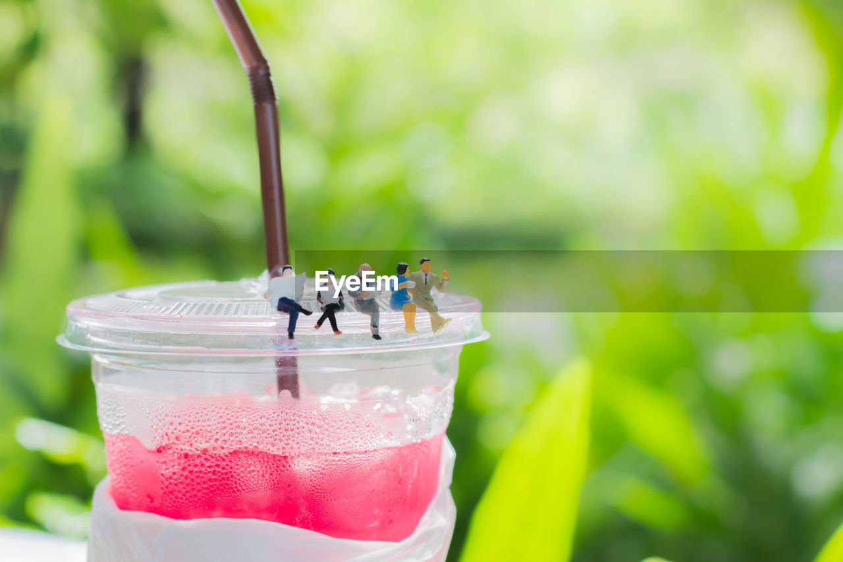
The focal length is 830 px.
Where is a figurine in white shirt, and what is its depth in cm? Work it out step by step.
Pixel: (288, 295)
Opposite edges: (284, 266), (292, 337)
Size in pixels = √((292 − 284)² + (337 − 266)²) = 71 px
Physical size ≈ 1.7 cm
Depth = focal length × physical size ÷ size in pixels = 830 × 1.7 ÷ 71 = 19.9 cm
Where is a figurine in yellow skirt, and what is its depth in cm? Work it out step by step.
Pixel: (404, 298)
Opposite edges: (400, 263), (409, 333)
Size in pixels = √((409 − 400)² + (333 − 263)²) = 71 px
Physical size ≈ 1.7 cm
Depth = focal length × physical size ÷ size in pixels = 830 × 1.7 ÷ 71 = 19.9 cm
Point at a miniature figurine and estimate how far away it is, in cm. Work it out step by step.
Pixel: (425, 294)
Opposite edges: (421, 258), (438, 333)
Size in pixels = √((438 − 421)² + (333 − 258)²) = 77 px
Physical size ≈ 1.8 cm
Depth = focal length × physical size ÷ size in pixels = 830 × 1.8 ÷ 77 = 19.4 cm
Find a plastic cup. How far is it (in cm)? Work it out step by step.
Pixel: (259, 430)
Opposite edges: (60, 339), (444, 430)
Size in pixels = √((444 − 60)² + (430 − 339)²) = 395 px
Physical size ≈ 9.3 cm
Depth = focal length × physical size ÷ size in pixels = 830 × 9.3 ÷ 395 = 19.5 cm
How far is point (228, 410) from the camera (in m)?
0.192
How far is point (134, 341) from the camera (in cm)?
19.2
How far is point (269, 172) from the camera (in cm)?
21.9
